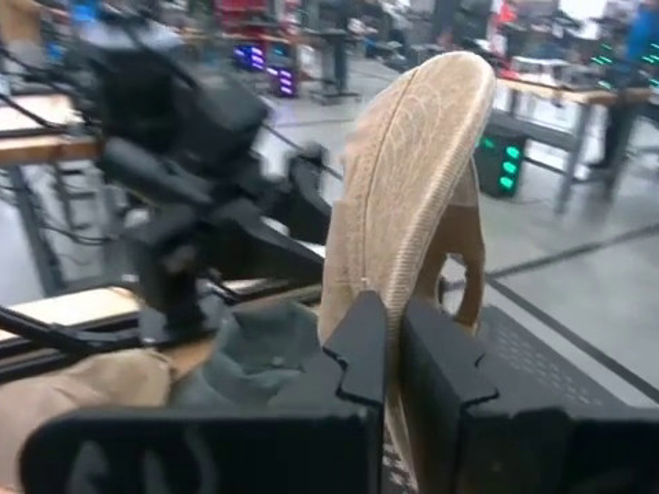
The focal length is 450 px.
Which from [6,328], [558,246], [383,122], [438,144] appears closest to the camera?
[438,144]

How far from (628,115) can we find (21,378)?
3.842 meters

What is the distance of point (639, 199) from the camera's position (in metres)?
3.366

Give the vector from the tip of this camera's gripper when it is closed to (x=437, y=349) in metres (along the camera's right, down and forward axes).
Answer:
(0.004, -0.001, -0.035)

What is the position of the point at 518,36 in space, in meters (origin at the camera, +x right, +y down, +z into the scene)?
(1.482, -1.653, 3.398)

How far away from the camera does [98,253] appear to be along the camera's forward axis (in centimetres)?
230.2

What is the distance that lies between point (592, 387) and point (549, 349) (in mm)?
52

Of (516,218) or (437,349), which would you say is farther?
(516,218)

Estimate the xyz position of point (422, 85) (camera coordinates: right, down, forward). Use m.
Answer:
(0.026, -0.045, 0.121)

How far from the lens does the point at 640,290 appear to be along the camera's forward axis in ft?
7.484

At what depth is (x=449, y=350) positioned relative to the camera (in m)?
0.073

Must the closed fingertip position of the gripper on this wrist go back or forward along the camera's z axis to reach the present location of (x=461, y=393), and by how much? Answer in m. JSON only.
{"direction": "back", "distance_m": 0.049}

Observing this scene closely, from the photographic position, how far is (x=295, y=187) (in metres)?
0.342

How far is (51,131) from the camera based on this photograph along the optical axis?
65.03 inches

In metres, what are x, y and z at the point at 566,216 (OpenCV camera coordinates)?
(1.672, -0.219, 3.060)

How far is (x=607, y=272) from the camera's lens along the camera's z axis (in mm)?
2424

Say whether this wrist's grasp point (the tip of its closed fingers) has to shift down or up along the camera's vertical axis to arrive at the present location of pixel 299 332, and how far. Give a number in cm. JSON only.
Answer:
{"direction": "down", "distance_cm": 10.1}

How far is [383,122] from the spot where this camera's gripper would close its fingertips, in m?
0.058

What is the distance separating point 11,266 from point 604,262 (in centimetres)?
317.9

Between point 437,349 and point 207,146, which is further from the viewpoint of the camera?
point 207,146

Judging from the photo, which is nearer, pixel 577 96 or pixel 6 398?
pixel 6 398

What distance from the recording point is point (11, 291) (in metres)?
2.018

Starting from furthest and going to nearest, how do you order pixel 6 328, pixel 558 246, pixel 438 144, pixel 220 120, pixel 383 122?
1. pixel 558 246
2. pixel 6 328
3. pixel 220 120
4. pixel 383 122
5. pixel 438 144

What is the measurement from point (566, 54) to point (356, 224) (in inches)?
150.52

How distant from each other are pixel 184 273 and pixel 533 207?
3280 mm

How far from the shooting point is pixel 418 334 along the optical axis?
8.1cm

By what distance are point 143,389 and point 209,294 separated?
227 millimetres
